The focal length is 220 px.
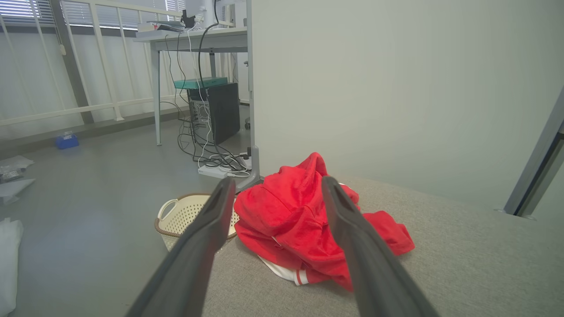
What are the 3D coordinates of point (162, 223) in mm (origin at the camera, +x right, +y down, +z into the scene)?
(-407, 186, 727)

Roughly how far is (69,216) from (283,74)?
116.3cm

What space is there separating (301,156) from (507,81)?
2.239 ft

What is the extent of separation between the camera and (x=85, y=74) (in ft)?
5.664

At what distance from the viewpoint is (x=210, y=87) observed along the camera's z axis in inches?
59.75

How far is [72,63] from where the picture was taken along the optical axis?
1626 millimetres

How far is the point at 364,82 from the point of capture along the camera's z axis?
72.6 centimetres

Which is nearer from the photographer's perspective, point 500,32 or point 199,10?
point 500,32

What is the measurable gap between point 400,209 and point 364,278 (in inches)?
15.73

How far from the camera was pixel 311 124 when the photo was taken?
887 mm

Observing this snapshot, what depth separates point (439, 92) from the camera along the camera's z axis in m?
0.623

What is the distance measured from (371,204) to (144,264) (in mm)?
741

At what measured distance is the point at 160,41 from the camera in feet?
4.229

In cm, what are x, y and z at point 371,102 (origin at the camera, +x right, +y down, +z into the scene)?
(30.3, -22.8, 73.6)

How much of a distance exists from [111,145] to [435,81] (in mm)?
2157

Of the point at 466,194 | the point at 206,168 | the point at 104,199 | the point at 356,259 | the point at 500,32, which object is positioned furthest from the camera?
the point at 206,168

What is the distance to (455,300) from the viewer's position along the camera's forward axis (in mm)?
241

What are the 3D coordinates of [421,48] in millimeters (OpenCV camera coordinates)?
(402, -348, 609)

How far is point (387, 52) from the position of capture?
65.9 centimetres

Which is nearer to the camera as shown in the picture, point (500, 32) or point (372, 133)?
point (500, 32)

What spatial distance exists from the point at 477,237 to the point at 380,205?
15.2 centimetres

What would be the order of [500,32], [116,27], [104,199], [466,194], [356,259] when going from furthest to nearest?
[116,27], [104,199], [466,194], [500,32], [356,259]

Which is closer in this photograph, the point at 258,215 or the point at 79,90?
the point at 258,215
